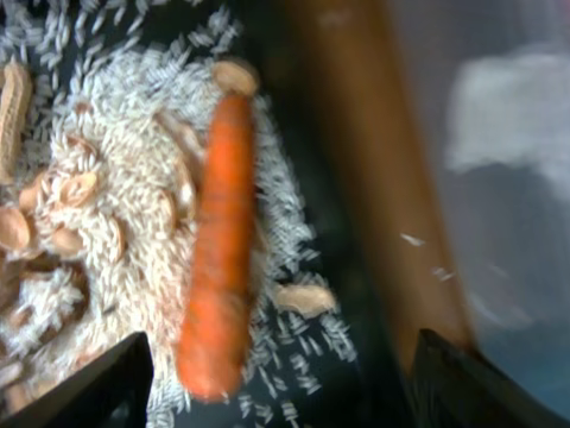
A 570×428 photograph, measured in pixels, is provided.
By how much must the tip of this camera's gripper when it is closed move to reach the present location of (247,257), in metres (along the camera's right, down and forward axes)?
(-0.015, -0.016, 0.067)

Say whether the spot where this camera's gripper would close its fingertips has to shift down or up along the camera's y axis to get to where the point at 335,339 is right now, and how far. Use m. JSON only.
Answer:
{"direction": "down", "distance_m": 0.031}

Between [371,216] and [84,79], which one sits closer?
[84,79]

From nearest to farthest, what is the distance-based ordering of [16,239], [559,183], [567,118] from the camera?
[16,239], [567,118], [559,183]

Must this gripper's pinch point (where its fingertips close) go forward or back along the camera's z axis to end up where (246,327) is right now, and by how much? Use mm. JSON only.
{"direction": "forward", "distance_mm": 66}

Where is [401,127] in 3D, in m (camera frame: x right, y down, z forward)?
(0.059, -0.043, 0.193)

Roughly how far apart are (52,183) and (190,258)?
63 millimetres

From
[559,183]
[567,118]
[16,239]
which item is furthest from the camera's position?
[559,183]

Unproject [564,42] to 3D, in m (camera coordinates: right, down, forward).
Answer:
(0.150, -0.092, 0.205)

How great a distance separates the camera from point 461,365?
7.2 cm

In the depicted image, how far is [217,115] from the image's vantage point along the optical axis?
0.527 ft

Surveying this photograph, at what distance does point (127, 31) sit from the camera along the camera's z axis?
0.162 metres

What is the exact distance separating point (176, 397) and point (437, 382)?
14.3cm

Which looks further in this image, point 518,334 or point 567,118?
point 518,334

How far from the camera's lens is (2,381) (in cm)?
16.4

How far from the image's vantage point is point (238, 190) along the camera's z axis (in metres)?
0.160

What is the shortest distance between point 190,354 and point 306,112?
0.391 feet

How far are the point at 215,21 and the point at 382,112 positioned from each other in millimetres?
89

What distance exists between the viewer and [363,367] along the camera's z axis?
0.668 feet

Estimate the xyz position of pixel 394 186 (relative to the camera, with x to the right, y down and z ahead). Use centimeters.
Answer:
(5.6, -1.4, 19.6)

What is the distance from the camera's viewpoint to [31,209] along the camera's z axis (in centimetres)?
15.5

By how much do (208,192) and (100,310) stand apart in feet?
0.221

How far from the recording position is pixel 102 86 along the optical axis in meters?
0.162

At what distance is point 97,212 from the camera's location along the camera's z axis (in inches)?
6.19

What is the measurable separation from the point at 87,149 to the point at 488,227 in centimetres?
20.2

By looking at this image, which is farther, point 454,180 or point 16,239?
point 454,180

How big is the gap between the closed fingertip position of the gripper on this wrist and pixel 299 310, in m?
0.097
